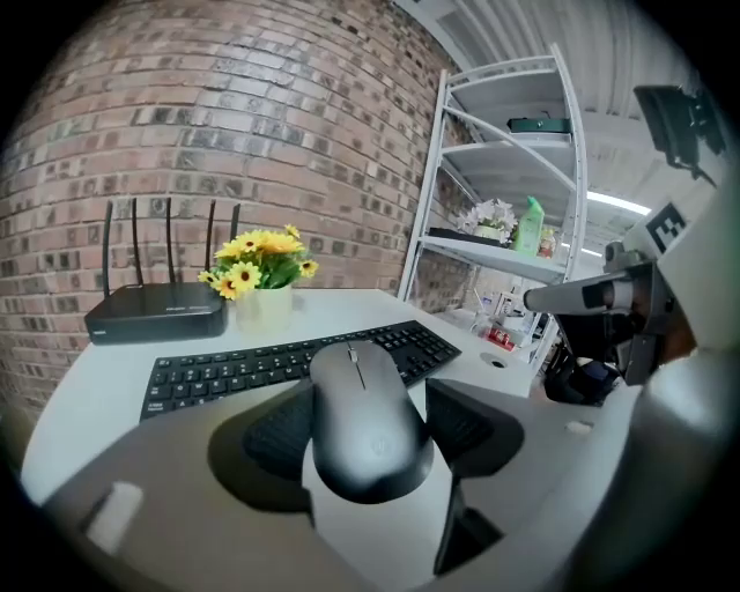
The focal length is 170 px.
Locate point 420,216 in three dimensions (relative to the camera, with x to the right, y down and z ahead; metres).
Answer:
(0.214, -0.330, 0.690)

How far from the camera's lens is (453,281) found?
3.865 ft

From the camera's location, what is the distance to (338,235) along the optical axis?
55.9 centimetres

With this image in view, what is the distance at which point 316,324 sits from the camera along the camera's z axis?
1.136 feet

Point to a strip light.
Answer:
(619, 204)

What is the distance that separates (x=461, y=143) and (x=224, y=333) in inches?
54.51

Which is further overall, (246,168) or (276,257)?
(246,168)

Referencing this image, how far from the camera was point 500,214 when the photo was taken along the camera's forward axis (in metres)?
0.523

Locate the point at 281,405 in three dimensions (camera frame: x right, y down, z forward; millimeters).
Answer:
(-33, 42, 56)

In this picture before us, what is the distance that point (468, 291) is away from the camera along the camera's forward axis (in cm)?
141.5

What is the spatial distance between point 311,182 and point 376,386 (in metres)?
0.552

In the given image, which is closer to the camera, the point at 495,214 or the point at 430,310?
the point at 495,214

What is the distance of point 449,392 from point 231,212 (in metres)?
0.543

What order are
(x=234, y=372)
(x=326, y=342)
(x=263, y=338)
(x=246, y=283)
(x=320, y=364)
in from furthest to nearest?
1. (x=263, y=338)
2. (x=326, y=342)
3. (x=246, y=283)
4. (x=234, y=372)
5. (x=320, y=364)

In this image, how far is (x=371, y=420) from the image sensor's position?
2.76 inches

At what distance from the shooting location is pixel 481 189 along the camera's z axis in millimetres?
857

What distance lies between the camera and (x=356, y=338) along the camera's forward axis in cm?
26.6

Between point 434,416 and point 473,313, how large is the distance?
4.844ft
